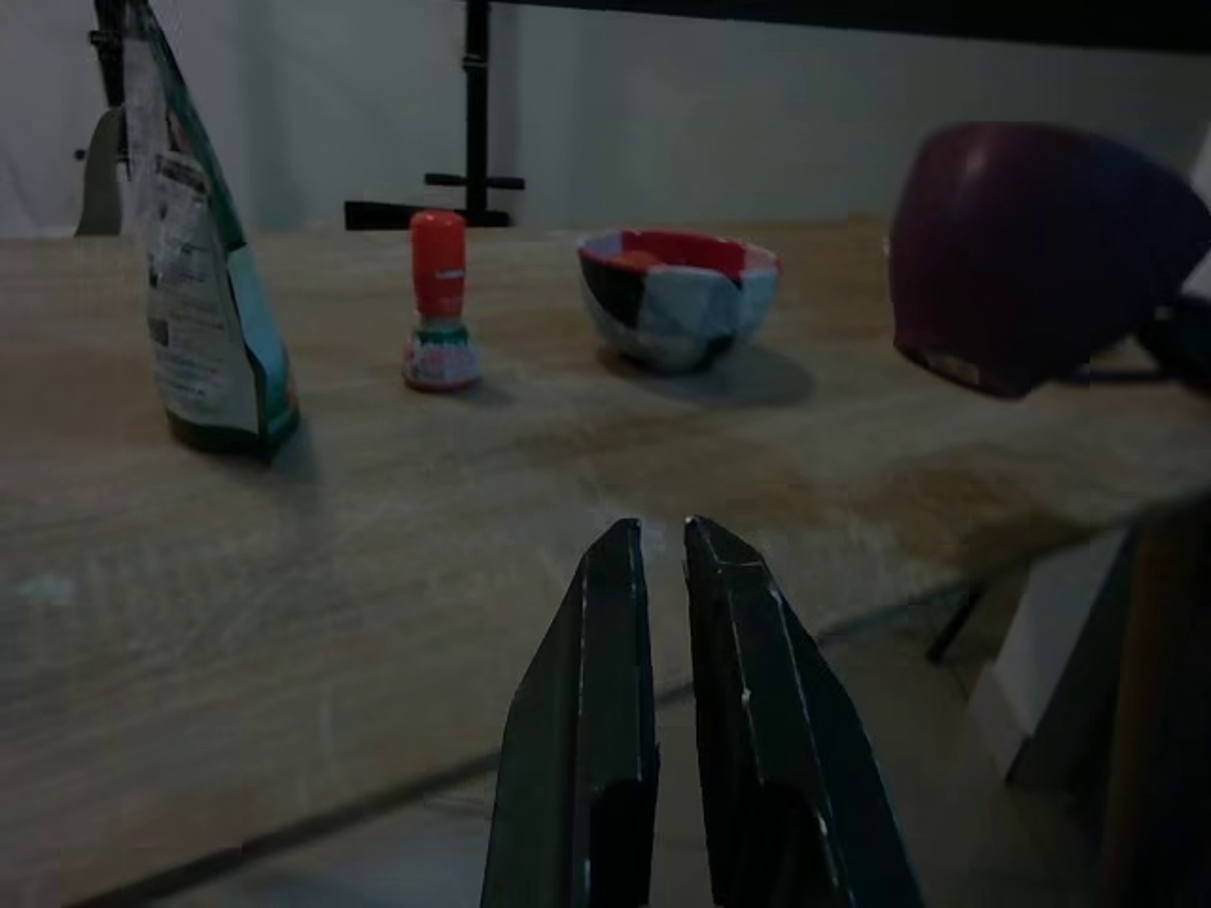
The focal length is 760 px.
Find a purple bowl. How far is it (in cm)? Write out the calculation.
Location: (1045, 241)
Endpoints: (993, 393), (1087, 135)
Span in the image = √((1087 - 993)² + (393 - 135)²) = 275 px
Actual span ≈ 8.8 cm
Distance from the camera = focal length × actual span / span in the image = 760 × 8.8 / 275 = 24.3 cm
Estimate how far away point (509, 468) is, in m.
0.345
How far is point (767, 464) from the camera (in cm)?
37.2
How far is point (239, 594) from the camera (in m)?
0.252
